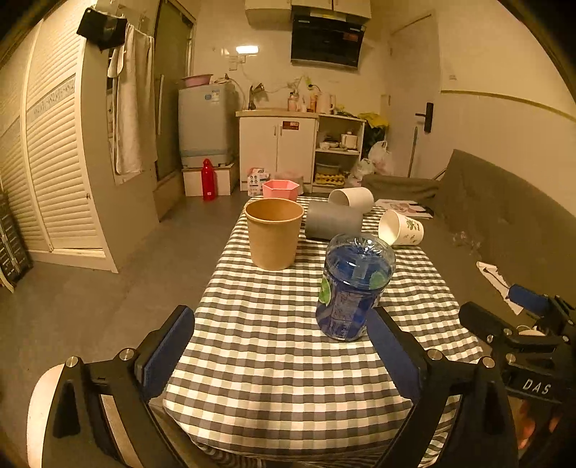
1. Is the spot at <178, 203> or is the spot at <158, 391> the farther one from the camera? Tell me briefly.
That's the spot at <178, 203>.
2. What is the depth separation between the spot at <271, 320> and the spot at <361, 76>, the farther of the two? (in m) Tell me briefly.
Just about 1.5 metres.
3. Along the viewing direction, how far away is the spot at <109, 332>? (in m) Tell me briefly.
I'd estimate 0.7 metres.
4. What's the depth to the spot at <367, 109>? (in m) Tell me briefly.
2.0 metres, roughly.
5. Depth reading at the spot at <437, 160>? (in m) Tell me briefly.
Maybe 1.2 metres.
